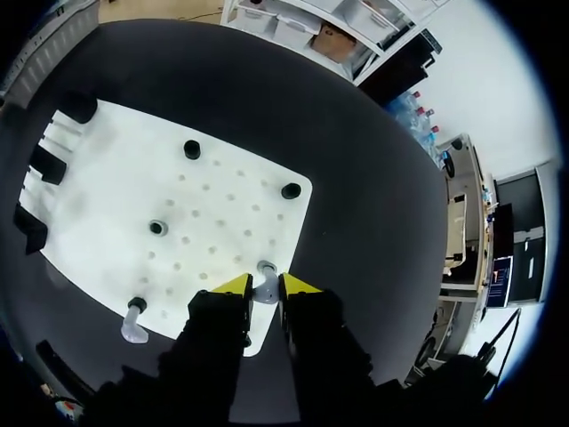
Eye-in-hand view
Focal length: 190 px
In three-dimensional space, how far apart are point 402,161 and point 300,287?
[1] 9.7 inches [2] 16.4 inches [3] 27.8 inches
1
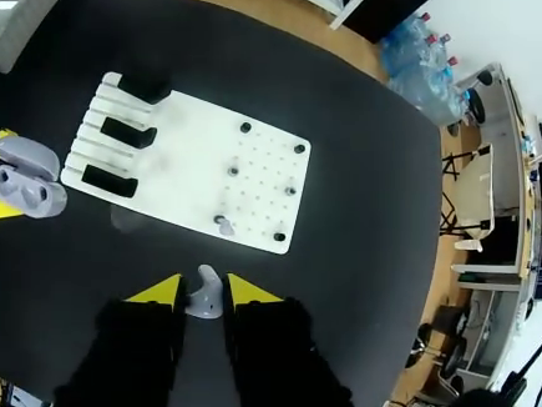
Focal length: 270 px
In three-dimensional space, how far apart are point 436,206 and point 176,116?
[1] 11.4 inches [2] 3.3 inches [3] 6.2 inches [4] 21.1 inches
4
